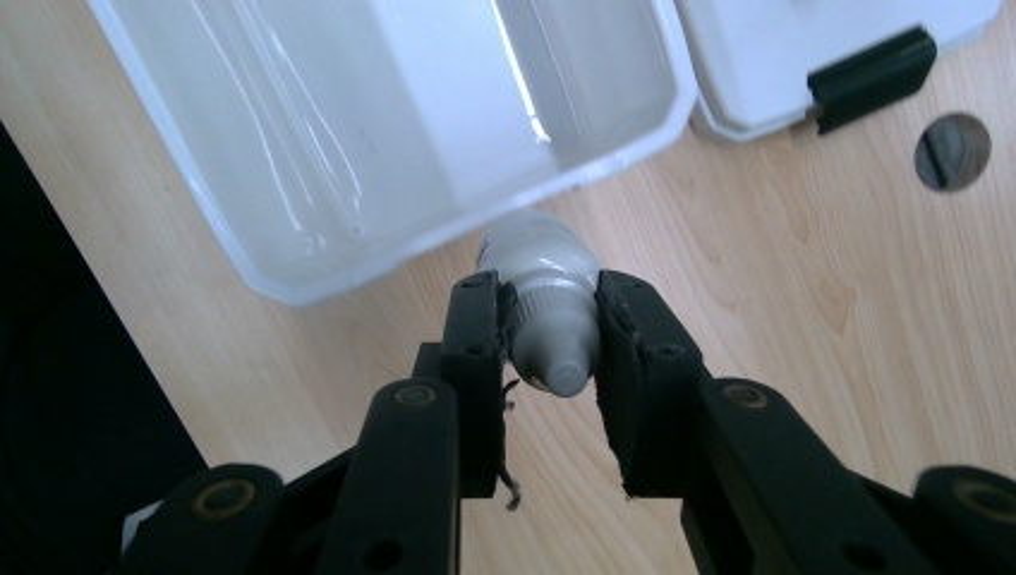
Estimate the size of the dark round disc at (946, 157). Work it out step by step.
Real size ≈ 4.9 cm
Edge pixels: (922, 182), (981, 122)
Apparent size = sqrt((981 - 922)^2 + (182 - 122)^2) = 84 px
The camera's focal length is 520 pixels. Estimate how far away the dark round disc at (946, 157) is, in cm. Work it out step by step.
Distance from the camera = focal length * real size / apparent size = 520 * 4.9 / 84 = 30.3 cm
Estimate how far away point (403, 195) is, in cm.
30.6
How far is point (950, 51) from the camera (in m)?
0.312
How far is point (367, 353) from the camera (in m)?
0.322
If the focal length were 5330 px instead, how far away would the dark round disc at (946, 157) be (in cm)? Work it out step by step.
Distance from the camera = focal length * real size / apparent size = 5330 * 4.9 / 84 = 310.9 cm
